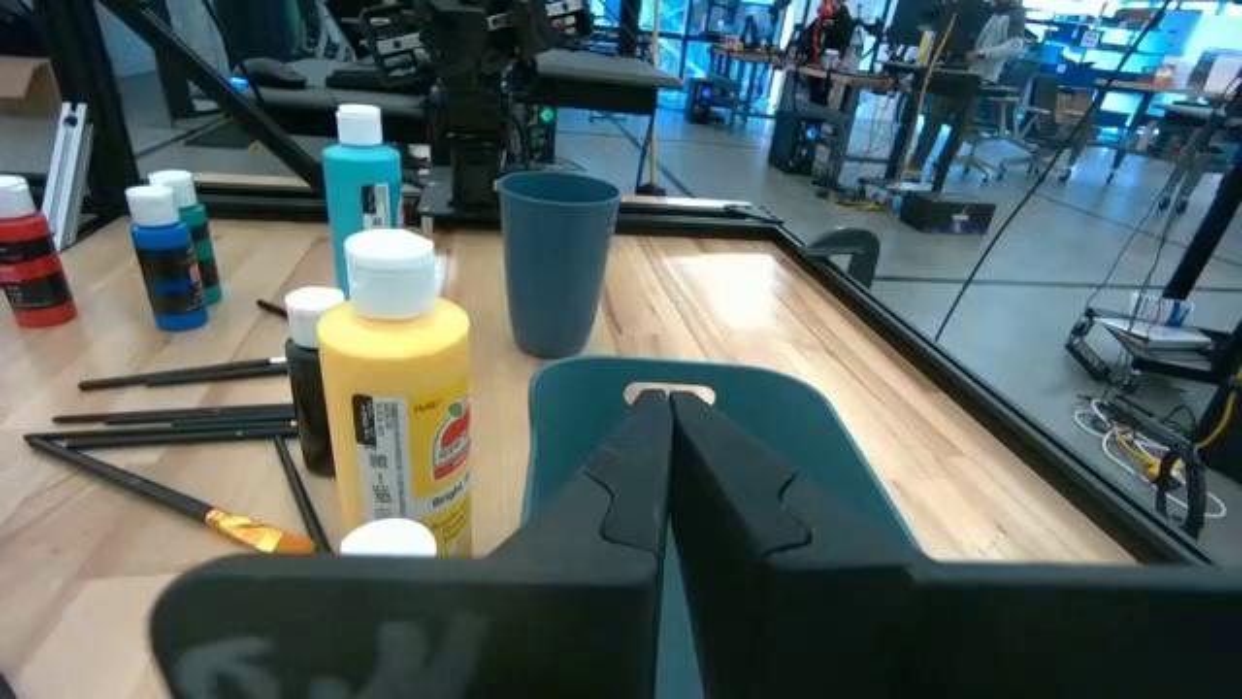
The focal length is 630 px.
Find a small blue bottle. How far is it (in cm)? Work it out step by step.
Position in the image: (162, 233)
Edge pixels: (149, 186), (184, 330)
Span in pixels = √((184 − 149)² + (330 − 186)²) = 148 px
True span ≈ 10.1 cm
Depth = focal length × true span ÷ span in pixels = 630 × 10.1 ÷ 148 = 43.0 cm
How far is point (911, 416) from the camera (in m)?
0.46
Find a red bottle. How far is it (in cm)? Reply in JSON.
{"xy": [32, 274], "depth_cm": 42.5}
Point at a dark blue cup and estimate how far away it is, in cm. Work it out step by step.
Position in the image: (557, 204)
Edge pixels: (505, 265), (604, 265)
Span in pixels = 604 − 505 = 99 px
True span ≈ 6.9 cm
Depth = focal length × true span ÷ span in pixels = 630 × 6.9 ÷ 99 = 43.9 cm
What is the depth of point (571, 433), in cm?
32.6
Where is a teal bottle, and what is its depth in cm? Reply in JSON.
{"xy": [169, 177], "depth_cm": 44.6}
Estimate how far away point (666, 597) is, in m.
0.29
